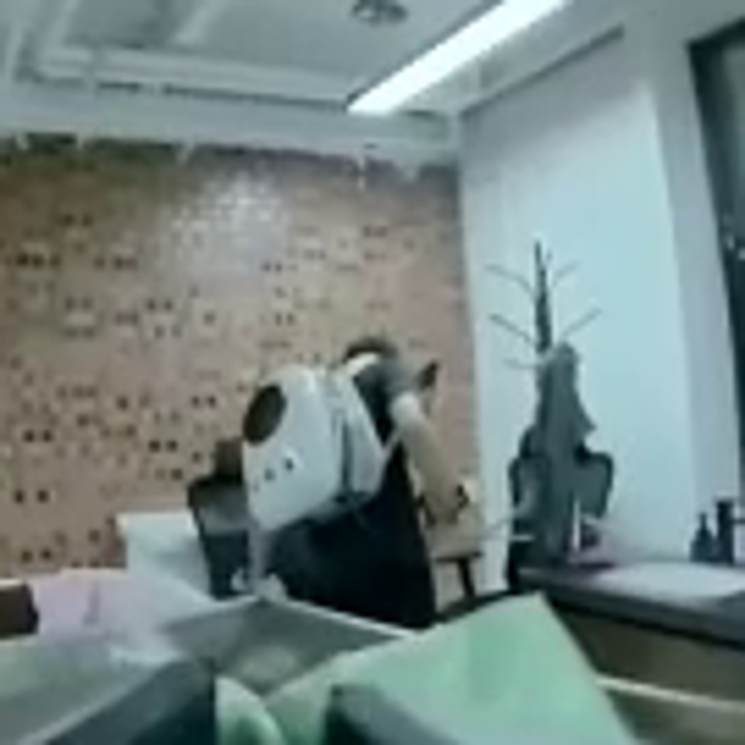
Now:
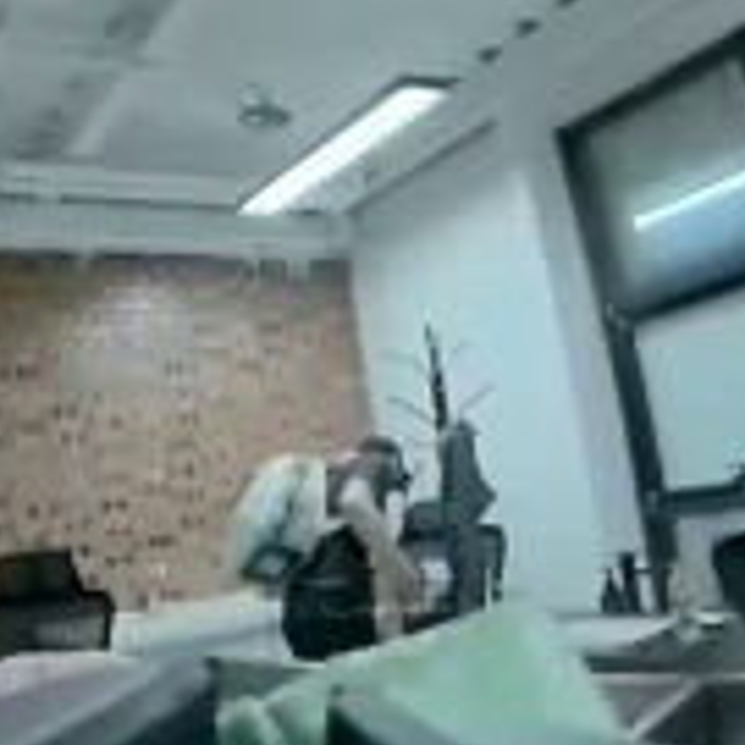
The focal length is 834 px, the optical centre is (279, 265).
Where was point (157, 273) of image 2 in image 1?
[259, 169]
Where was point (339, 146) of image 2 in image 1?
[456, 45]
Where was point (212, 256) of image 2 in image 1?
[318, 154]
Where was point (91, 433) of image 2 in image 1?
[185, 327]
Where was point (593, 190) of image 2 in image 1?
[723, 110]
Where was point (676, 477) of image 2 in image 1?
out of view
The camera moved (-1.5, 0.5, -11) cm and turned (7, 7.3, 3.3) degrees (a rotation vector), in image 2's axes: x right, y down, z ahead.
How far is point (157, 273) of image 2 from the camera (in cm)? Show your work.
Match in image 1: (259, 169)
Lens distortion: small
Corrected for the turn = (259, 169) rotated by (-7, -7.3, -3.3) degrees = (150, 275)
Shift in x = 150 - 157 = -7 px, too small to triangulate
Depth ≈ 431.8 cm
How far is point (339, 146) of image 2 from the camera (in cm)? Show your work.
Match in image 1: (456, 45)
Lens distortion: small
Corrected for the turn = (456, 45) rotated by (-7, -7.3, -3.3) degrees = (335, 148)
Shift in x = 335 - 339 = -4 px, too small to triangulate
Depth ≈ 318.9 cm
